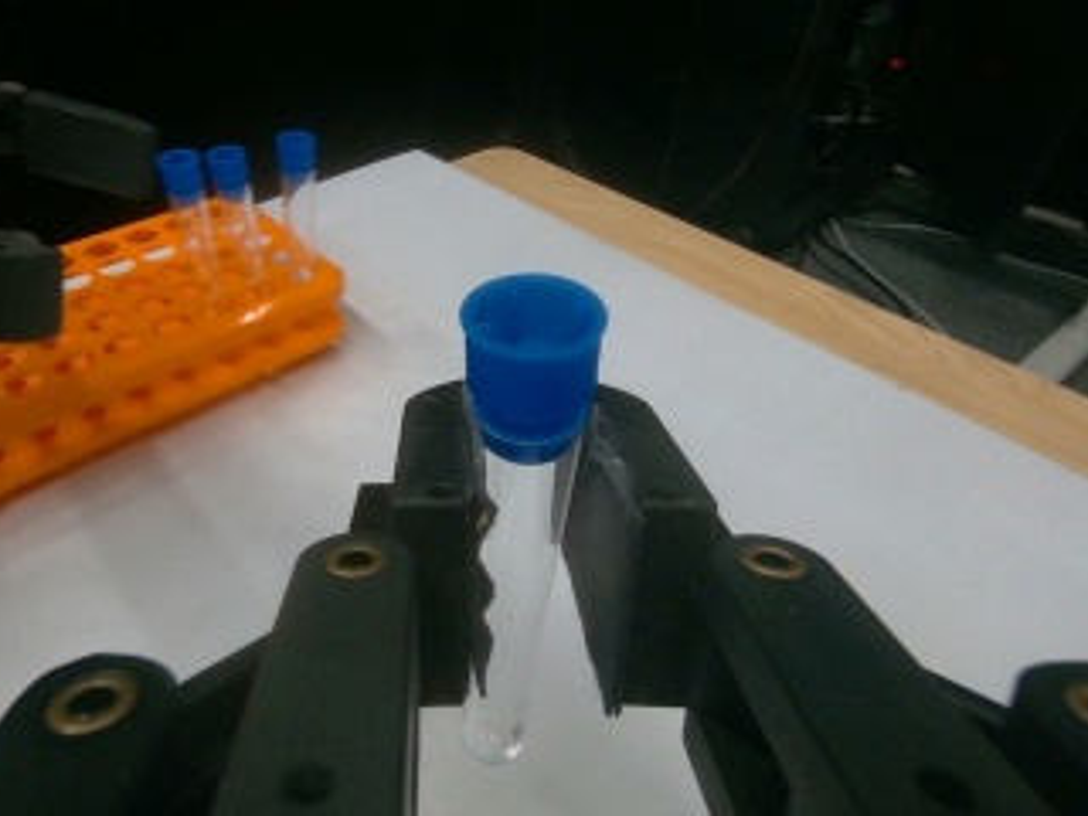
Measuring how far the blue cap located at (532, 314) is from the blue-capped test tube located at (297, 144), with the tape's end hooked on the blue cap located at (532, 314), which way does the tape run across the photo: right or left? left
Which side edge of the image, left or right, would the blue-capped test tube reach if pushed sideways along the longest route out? right
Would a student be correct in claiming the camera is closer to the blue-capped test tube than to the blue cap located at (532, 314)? no
